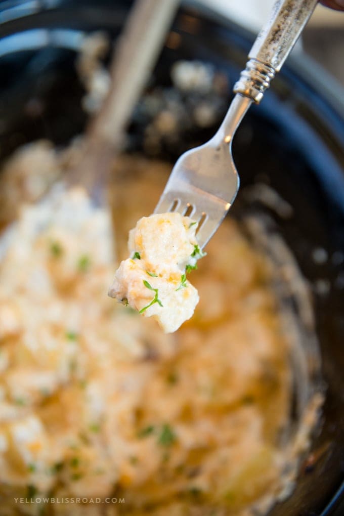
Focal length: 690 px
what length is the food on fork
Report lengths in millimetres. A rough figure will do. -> 42
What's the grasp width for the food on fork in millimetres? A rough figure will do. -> 27
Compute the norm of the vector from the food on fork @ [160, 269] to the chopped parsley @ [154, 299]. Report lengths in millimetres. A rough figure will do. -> 12
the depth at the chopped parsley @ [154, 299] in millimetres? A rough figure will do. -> 244
